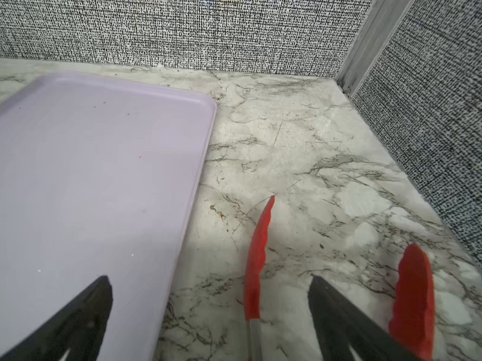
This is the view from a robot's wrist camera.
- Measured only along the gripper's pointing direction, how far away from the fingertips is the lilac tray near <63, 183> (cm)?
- Approximately 11.1 cm
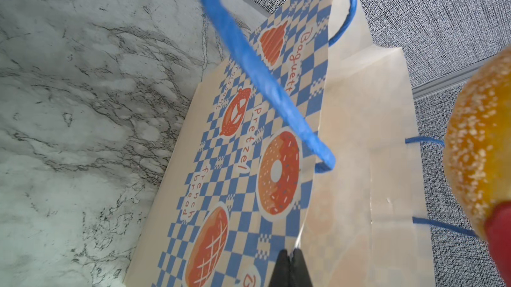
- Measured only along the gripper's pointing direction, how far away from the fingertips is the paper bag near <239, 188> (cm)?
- Approximately 3.6 cm
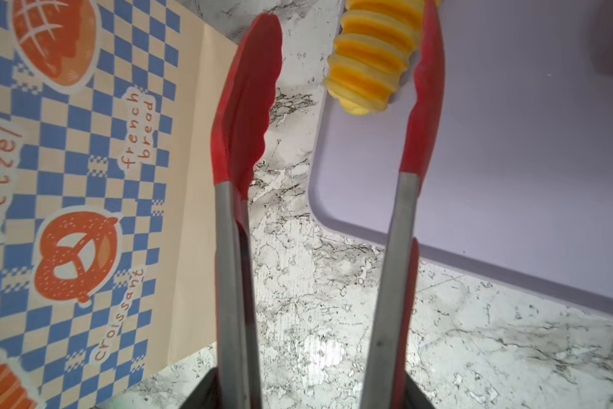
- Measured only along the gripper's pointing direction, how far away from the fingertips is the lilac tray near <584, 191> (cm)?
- Approximately 12.1 cm
